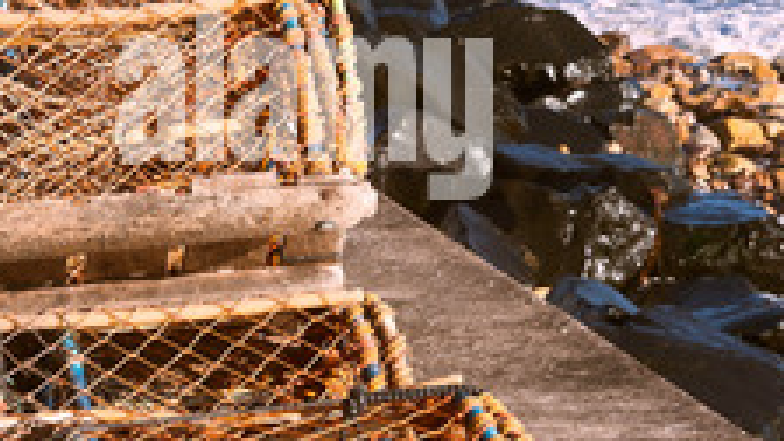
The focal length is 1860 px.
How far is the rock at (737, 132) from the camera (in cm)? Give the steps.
Edges: (712, 131), (767, 131)
Real span ≈ 26.7 cm
Span in the image = 767 - 712 = 55 px
Depth = focal length · real span / span in the image = 1860 · 26.7 / 55 = 902.9 cm
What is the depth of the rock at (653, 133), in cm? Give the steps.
Edges: (610, 129), (686, 152)
Real span ≈ 35.8 cm
Span in the image = √((686 - 610)² + (152 - 129)²) = 79 px
Depth = focal length · real span / span in the image = 1860 · 35.8 / 79 = 842.9 cm
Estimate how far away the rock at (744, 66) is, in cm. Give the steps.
Edges: (708, 63), (780, 77)
Real span ≈ 42.3 cm
Span in the image = √((780 - 708)² + (77 - 63)²) = 73 px
Depth = focal length · real span / span in the image = 1860 · 42.3 / 73 = 1077.8 cm
